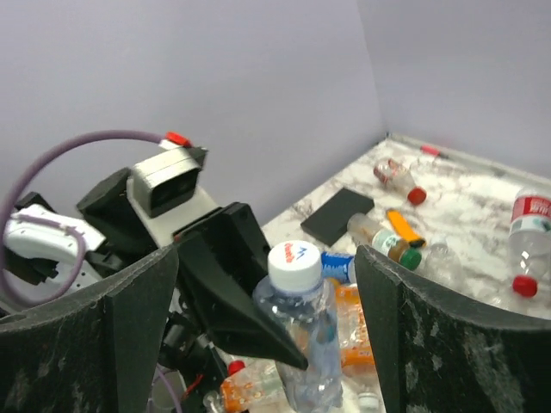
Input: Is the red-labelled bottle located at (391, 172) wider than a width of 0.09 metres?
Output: Nope.
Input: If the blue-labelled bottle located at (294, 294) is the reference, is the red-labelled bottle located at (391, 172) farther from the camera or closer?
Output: Farther.
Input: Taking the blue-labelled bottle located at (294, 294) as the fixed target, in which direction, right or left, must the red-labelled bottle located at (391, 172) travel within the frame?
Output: Left.
